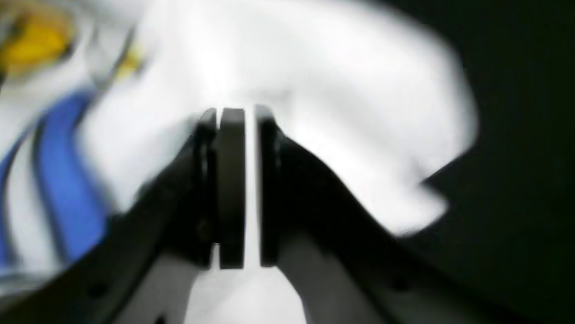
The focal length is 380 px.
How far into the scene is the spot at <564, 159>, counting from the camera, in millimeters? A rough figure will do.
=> 244 millimetres
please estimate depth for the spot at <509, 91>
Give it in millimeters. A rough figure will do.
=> 241 millimetres
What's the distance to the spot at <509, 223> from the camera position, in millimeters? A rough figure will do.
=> 223 millimetres
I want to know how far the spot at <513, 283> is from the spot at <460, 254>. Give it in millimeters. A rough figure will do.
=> 35 millimetres
